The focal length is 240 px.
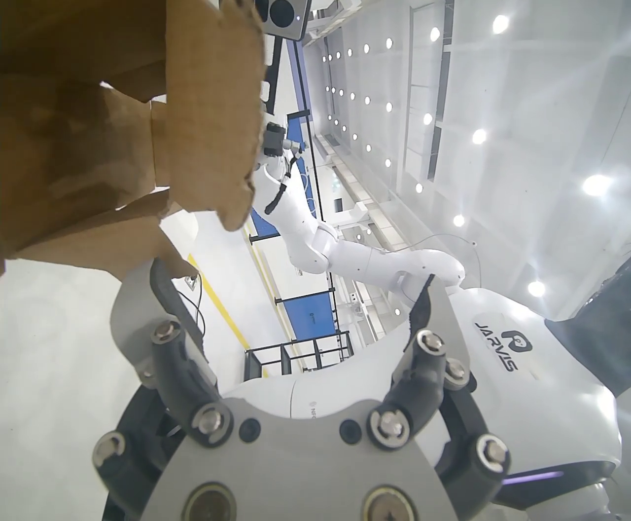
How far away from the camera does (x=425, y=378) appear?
0.07 metres

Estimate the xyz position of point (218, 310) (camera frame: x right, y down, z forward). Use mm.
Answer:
(-714, 390, 2017)

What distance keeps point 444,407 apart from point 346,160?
7746mm

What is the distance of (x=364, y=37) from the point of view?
5221 millimetres

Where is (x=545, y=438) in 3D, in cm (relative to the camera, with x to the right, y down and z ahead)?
(26.6, 18.9, 22.5)

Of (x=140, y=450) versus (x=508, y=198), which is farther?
(x=508, y=198)

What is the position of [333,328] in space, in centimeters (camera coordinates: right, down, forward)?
(54.7, 109.1, 400.8)

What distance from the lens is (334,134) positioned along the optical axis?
7017mm

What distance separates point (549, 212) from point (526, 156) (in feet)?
2.73

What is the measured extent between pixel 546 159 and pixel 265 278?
4255 millimetres

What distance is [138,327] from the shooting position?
0.263ft

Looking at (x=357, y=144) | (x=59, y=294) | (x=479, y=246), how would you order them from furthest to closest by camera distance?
(x=357, y=144) → (x=479, y=246) → (x=59, y=294)

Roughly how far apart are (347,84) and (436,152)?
3.57m

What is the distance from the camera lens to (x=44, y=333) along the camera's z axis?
0.22 m

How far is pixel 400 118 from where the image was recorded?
507.4cm

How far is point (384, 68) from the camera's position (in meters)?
5.02

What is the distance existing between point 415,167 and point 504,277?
2.83 meters

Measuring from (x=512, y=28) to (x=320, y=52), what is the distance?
198.10 inches

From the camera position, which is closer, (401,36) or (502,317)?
(502,317)

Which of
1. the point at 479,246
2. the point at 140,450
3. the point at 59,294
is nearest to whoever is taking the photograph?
the point at 140,450

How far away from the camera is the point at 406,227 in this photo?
5.70m

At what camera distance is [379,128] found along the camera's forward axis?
5839mm

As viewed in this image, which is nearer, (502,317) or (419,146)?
(502,317)
